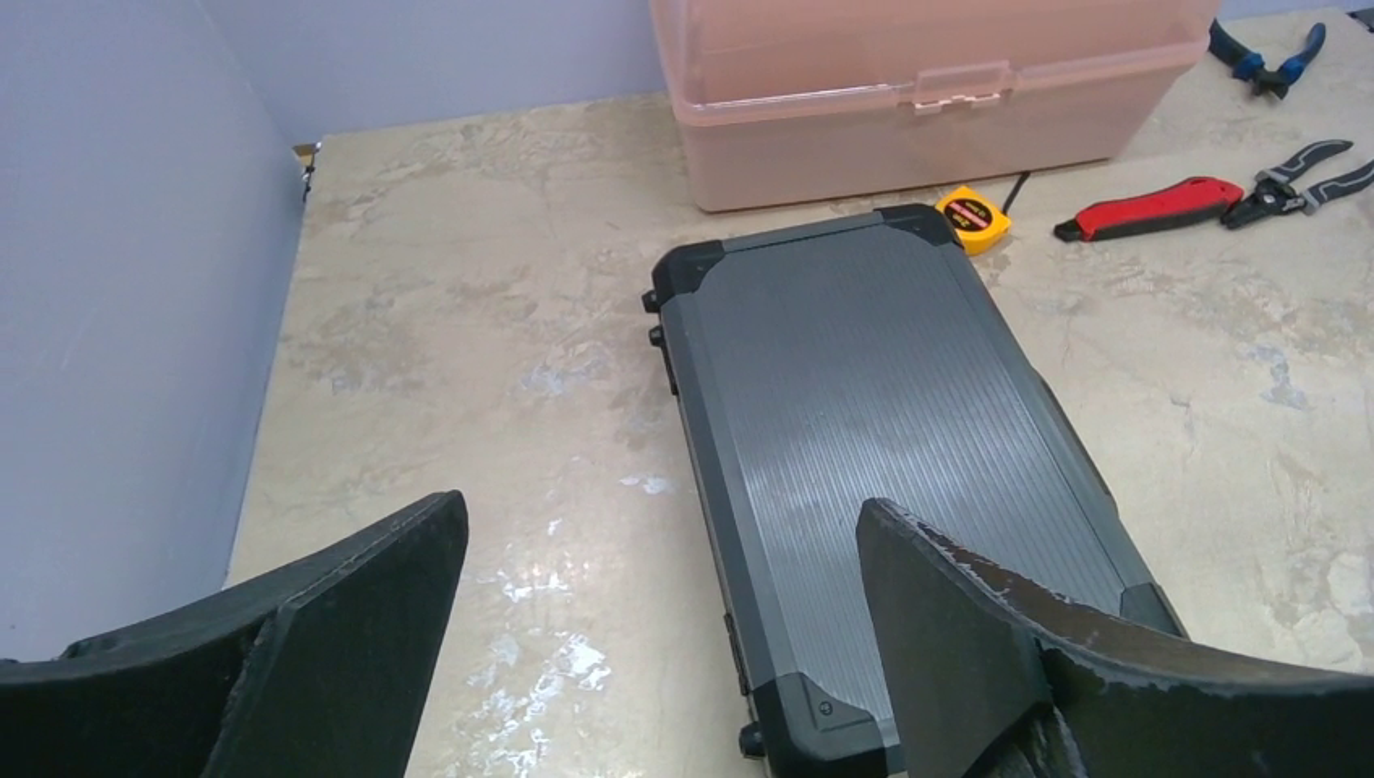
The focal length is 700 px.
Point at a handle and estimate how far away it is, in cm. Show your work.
Location: (1194, 201)
Edge pixels: (1059, 237), (1240, 188)
Size in the image = √((1240 - 1059)² + (237 - 188)²) = 188 px
Physical size ≈ 16.2 cm
Depth = focal length · physical size / size in the image = 700 · 16.2 / 188 = 60.3 cm
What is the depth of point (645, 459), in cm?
49.8
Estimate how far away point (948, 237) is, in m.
0.467
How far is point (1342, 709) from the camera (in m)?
0.042
